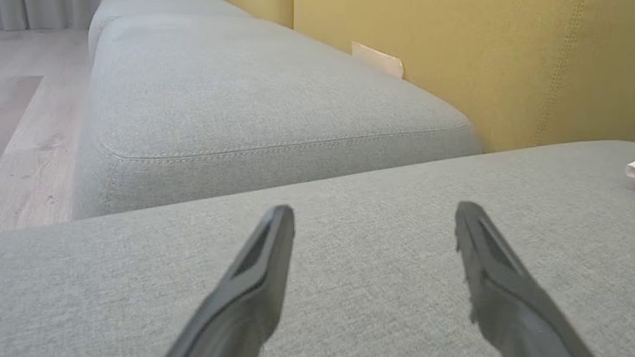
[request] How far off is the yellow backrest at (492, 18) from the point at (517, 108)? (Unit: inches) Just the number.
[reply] 6.1
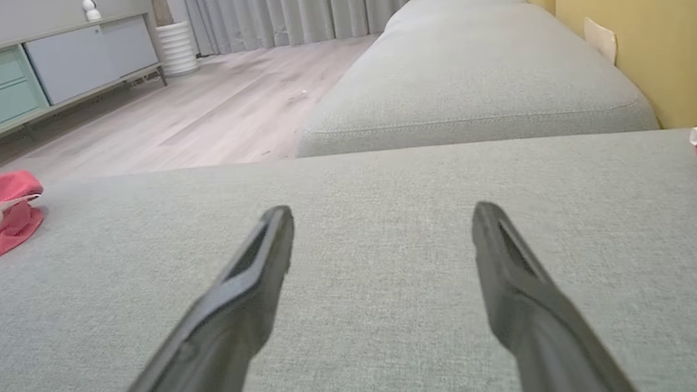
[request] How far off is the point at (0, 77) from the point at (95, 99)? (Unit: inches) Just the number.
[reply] 43.1
